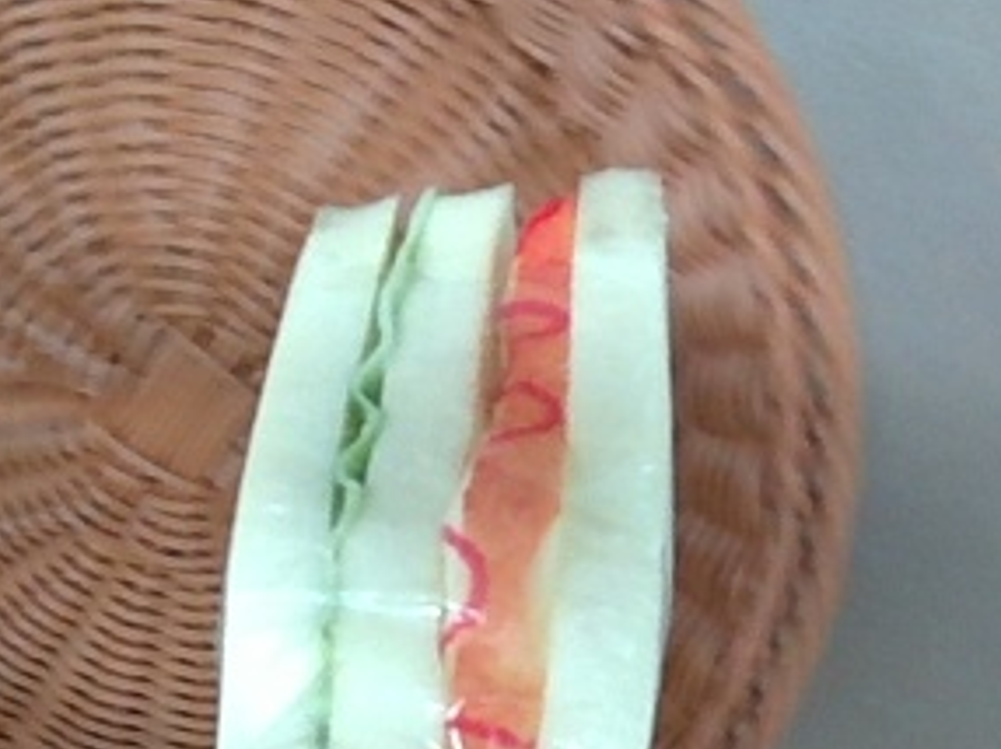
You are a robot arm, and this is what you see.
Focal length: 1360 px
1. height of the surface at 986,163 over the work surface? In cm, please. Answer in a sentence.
Relative to the work surface, the height of the surface at 986,163 is 0.0 centimeters.
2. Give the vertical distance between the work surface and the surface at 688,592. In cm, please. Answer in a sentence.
The surface at 688,592 is 3.4 centimeters above the work surface.
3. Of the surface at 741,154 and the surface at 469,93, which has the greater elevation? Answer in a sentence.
The one that's higher is the surface at 741,154.
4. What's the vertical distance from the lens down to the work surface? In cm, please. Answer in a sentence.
The camera is 32.0 centimeters above the work surface.
